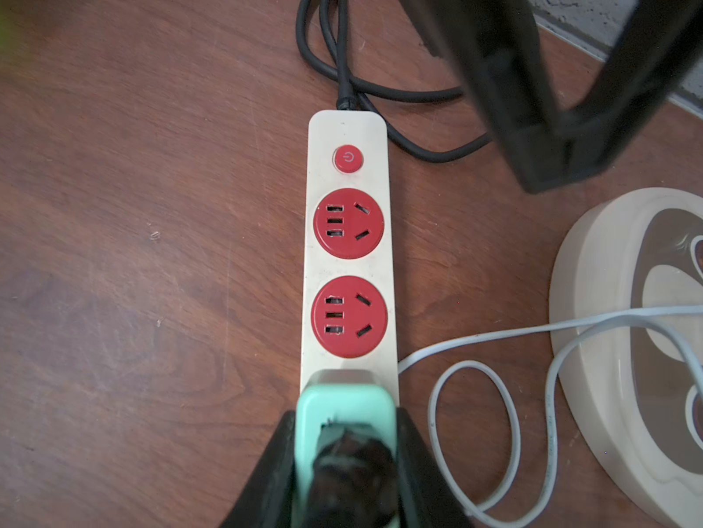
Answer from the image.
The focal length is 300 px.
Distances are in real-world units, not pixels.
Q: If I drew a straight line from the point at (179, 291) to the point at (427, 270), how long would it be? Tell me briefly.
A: Best guess: 14.4 cm.
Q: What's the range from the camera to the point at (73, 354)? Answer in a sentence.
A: It's roughly 14.5 cm from the lens.
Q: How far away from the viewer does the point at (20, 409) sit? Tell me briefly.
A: 13.6 cm from the camera.
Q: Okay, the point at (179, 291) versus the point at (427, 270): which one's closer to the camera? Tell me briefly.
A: Closer: the point at (179, 291)
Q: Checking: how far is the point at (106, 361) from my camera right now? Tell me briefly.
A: Depth: 14.7 cm.
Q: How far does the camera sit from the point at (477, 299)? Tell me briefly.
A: Roughly 19.0 cm.
